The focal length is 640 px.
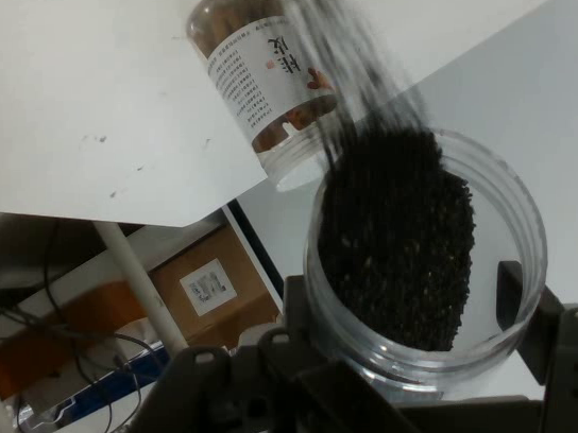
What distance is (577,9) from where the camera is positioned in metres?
0.94

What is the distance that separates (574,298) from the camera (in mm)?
933

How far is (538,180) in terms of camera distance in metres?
0.94

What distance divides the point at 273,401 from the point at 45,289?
131.2 cm

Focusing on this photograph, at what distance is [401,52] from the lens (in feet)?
2.25

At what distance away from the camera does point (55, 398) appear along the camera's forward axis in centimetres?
139.6

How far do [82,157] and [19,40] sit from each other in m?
0.17

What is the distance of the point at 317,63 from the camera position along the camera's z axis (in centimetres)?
39.7

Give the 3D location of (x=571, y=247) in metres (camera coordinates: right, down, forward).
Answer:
(0.410, 0.046, 0.932)

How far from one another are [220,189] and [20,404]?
911 mm

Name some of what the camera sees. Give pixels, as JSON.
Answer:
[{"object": "jar", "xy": [493, 223]}]

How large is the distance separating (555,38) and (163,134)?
66.1 centimetres

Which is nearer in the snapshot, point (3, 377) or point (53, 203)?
point (53, 203)

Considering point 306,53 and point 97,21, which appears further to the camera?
point 306,53

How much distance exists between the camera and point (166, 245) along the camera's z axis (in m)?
1.34

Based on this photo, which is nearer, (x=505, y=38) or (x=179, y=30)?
(x=179, y=30)

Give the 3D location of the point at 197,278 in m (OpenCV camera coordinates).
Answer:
(-0.207, 0.141, 1.453)

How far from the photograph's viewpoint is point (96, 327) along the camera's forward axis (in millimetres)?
1332
